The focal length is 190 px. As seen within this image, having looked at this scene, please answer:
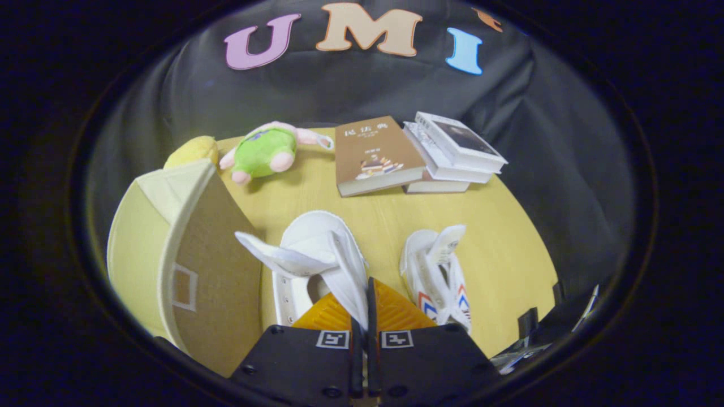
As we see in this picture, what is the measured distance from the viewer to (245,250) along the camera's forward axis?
0.202 m

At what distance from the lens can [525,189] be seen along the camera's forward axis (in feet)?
2.283

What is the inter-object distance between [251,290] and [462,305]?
10.87 inches

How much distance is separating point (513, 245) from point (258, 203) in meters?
0.566

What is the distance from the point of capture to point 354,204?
1.171ft

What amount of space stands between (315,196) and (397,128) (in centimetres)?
30.0

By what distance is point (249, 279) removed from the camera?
7.56 inches

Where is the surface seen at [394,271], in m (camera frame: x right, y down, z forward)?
(0.045, 0.111, 0.277)

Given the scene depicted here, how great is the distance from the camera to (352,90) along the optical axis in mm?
559

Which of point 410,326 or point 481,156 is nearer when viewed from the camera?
point 410,326

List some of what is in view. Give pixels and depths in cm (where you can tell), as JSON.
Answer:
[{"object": "storage box", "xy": [192, 249]}, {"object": "white shoe", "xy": [317, 254]}, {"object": "yellow table", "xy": [509, 249], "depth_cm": 32.0}, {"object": "plush toy", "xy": [266, 150], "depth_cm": 28.9}]

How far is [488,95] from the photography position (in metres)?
0.541

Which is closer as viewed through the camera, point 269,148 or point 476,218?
point 269,148

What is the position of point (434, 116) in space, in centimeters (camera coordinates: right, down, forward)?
(23.2, -36.9, 52.4)

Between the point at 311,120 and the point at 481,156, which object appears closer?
the point at 481,156

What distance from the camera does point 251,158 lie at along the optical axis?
0.285m

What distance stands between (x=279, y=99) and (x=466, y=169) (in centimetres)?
70.1

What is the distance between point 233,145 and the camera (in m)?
0.477
